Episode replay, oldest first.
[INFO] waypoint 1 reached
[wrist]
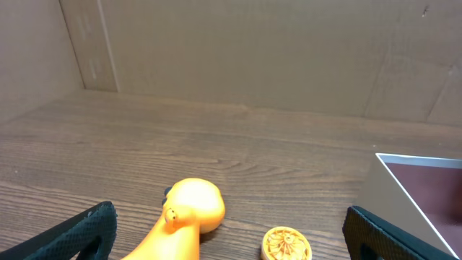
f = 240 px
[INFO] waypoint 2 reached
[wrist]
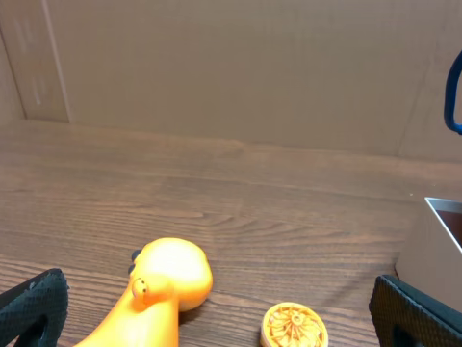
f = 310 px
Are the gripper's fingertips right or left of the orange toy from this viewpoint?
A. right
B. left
A. right
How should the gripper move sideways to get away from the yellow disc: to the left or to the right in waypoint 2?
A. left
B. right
A. left
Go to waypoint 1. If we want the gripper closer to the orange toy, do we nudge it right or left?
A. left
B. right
A. left
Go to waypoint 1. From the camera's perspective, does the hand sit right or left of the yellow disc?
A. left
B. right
A. left
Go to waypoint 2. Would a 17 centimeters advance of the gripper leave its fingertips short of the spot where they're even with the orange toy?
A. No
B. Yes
A. No
